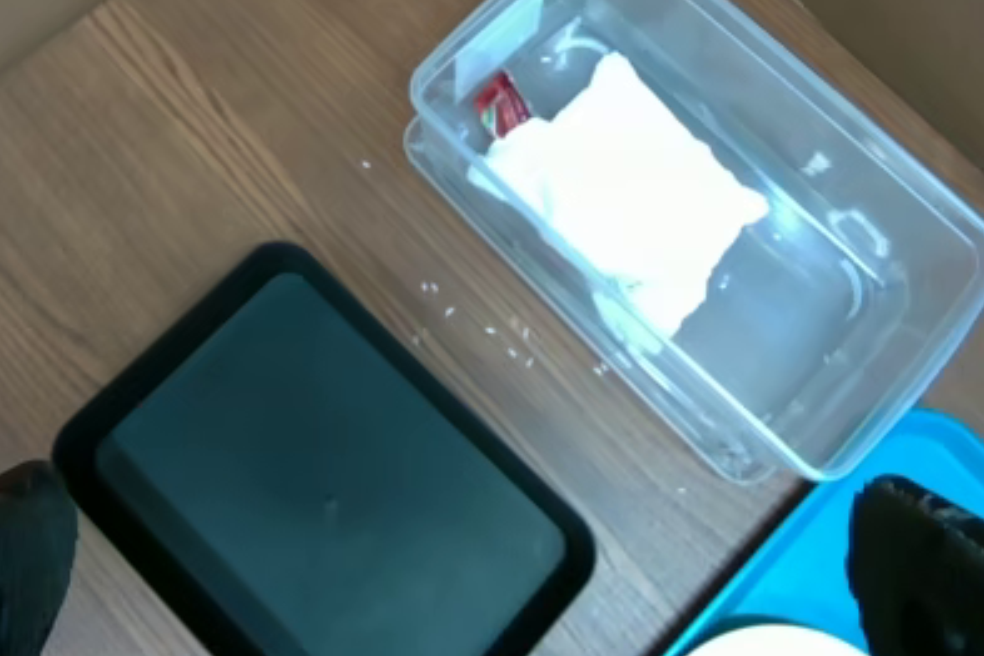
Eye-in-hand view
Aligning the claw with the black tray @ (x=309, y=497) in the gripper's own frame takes 9.4 centimetres left and 28.7 centimetres down.
